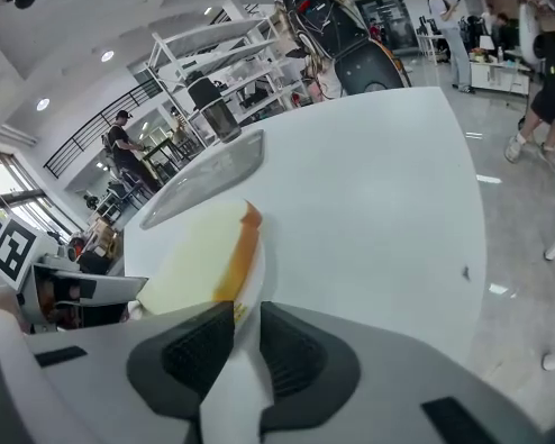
**Question:** distance between the point at (188,261) and the spot at (403,244)?
**Answer:** Estimated: 0.163 meters.

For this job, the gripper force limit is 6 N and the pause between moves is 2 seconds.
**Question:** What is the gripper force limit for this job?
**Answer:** 6 N

**Question:** For this image, determine the depth of the spot at (325,169).
**Answer:** Somewhere near 0.199 meters.

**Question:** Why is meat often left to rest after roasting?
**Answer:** So it keeps its juices when cut

**Question:** distance from camera to the spot at (305,119)?
**Answer:** Its depth is about 0.359 meters.

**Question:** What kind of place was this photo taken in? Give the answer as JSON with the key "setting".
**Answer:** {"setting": "large indoor workspace"}

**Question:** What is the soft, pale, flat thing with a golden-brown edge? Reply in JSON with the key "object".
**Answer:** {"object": "slice of bread"}

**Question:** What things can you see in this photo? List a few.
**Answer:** Bread slice, tray, white table, shelves, people, gripper

